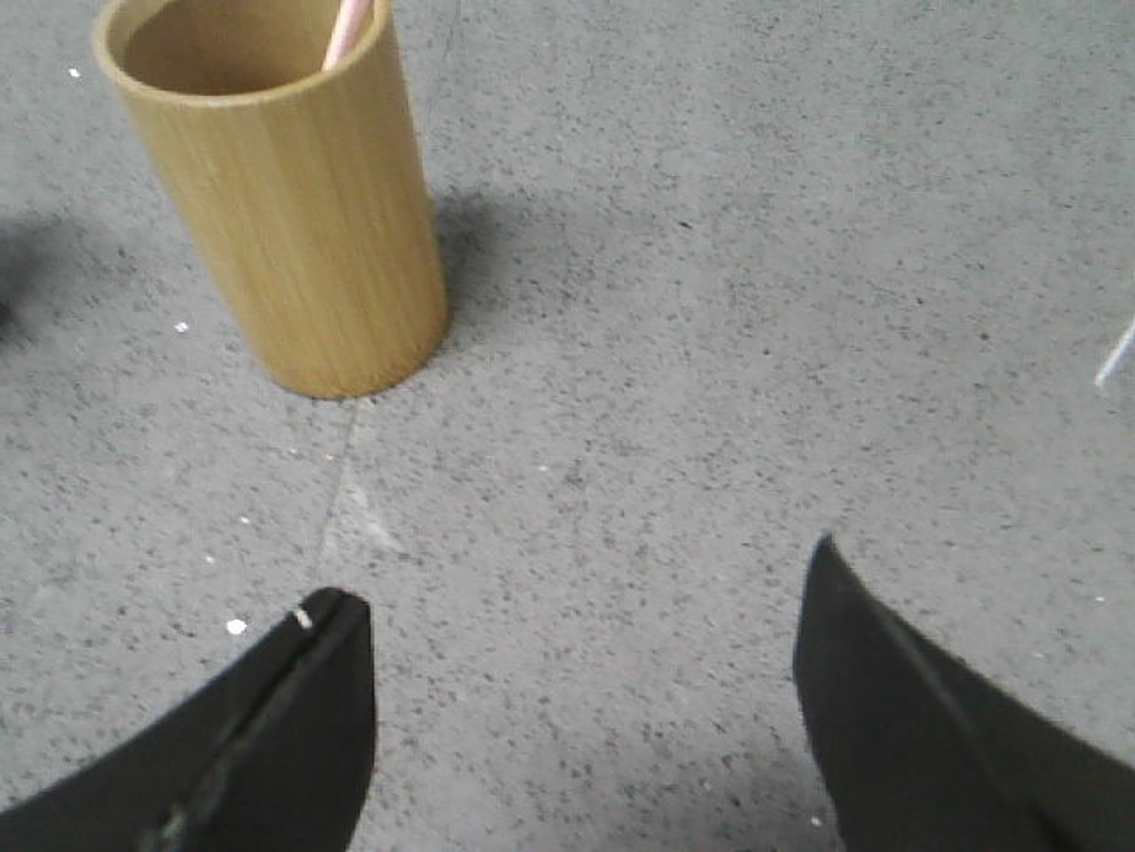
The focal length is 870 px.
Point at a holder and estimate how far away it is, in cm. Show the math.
Pixel: (293, 187)
Edge pixels: (177, 211), (421, 161)
Span in pixels = √((421 − 177)² + (211 − 161)²) = 249 px
True span ≈ 7.6 cm
Depth = focal length × true span ÷ span in pixels = 870 × 7.6 ÷ 249 = 26.6 cm
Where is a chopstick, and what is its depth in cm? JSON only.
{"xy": [350, 27], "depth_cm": 25.6}
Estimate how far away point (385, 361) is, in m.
0.321
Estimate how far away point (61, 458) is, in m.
0.321
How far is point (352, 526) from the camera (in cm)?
30.0
